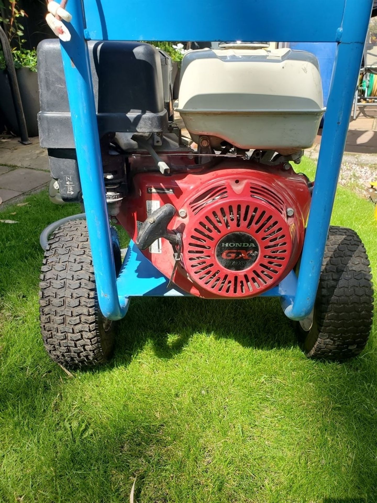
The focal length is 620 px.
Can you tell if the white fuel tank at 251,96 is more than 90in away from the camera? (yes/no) No.
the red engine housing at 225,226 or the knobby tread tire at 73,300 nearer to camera The red engine housing, by the look of it.
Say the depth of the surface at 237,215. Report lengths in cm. Depth: 118.2cm.
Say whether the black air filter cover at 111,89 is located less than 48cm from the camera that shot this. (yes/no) No.
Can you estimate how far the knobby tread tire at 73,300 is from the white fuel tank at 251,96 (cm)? About 58.3cm.
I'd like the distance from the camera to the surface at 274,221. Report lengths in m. I'd say 1.190m.
